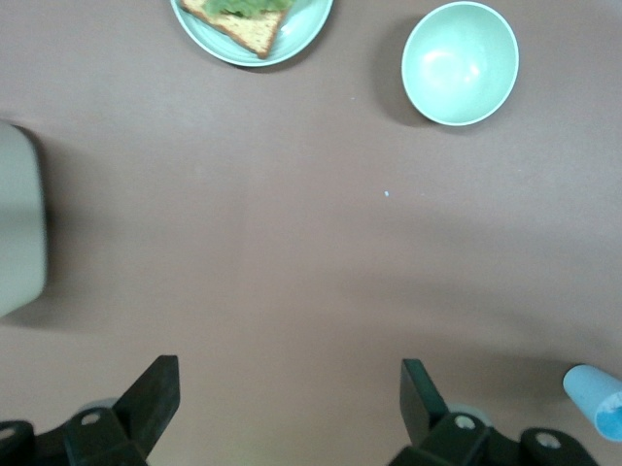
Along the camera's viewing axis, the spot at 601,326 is 55.5 centimeters out.
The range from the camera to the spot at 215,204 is 52.0 centimeters.
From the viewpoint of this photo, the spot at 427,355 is 56.7 centimeters away.
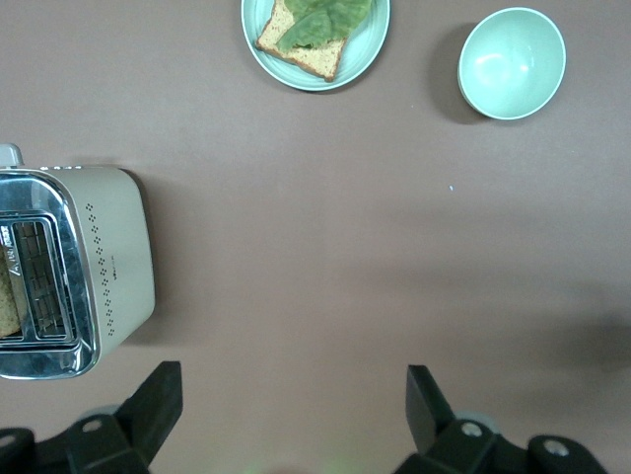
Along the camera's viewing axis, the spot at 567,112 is 54.7 centimeters out.
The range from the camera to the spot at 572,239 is 58.5 centimeters.
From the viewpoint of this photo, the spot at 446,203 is 57.9 centimeters away.
